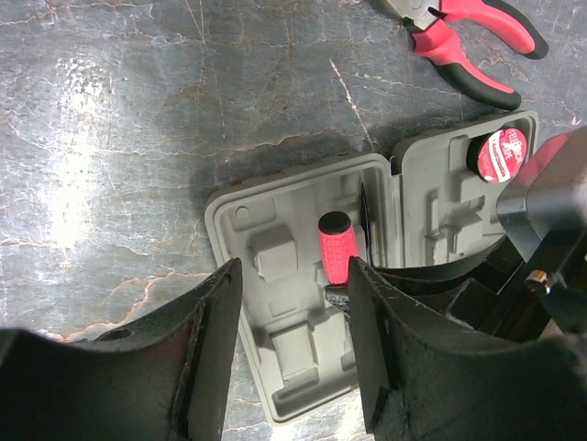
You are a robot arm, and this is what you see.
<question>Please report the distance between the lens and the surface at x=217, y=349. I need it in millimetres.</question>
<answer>Roughly 102 millimetres.</answer>
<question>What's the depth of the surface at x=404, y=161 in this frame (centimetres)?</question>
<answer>Roughly 22.9 centimetres.</answer>
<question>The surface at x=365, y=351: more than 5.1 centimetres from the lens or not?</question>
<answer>Yes.</answer>
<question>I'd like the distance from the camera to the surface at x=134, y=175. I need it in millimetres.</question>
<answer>Roughly 203 millimetres.</answer>
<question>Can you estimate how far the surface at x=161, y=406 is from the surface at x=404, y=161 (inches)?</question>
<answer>Roughly 8.0 inches.</answer>
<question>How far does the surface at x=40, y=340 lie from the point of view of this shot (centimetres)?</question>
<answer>Roughly 3.7 centimetres.</answer>
